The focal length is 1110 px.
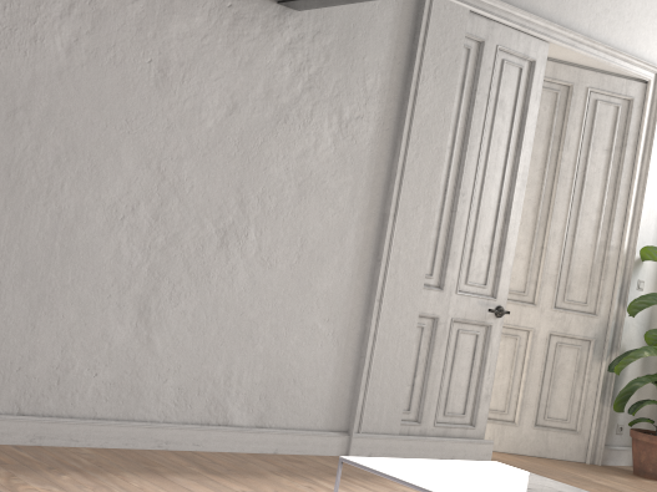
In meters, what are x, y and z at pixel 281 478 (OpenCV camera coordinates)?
(-0.24, 1.16, 5.52)

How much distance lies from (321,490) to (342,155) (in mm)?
1970

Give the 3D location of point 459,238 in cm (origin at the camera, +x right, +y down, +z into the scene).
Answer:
(83, -5, 701)

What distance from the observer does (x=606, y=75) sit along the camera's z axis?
792 centimetres

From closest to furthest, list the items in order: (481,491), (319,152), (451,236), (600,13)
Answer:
(481,491), (319,152), (451,236), (600,13)

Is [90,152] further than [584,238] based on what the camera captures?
No

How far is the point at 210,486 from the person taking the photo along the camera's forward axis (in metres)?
5.08

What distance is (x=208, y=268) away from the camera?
5887mm

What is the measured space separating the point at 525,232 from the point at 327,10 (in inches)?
96.8

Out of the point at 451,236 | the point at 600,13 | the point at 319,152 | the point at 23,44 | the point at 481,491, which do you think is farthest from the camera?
the point at 600,13

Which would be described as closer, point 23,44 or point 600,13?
point 23,44

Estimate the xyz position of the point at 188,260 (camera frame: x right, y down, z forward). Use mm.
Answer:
(-730, 79, 5813)

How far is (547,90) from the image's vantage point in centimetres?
783

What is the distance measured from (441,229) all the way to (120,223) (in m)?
2.22

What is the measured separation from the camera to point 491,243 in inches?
284

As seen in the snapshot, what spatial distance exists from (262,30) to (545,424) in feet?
11.9

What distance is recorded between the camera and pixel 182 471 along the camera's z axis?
5.31 meters

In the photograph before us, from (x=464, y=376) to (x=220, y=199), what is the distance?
2.23 meters

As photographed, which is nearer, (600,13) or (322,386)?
(322,386)

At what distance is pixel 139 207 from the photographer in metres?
5.61

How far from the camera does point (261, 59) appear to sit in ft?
19.6

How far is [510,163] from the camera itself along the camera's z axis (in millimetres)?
7260

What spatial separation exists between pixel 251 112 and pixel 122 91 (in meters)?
0.76
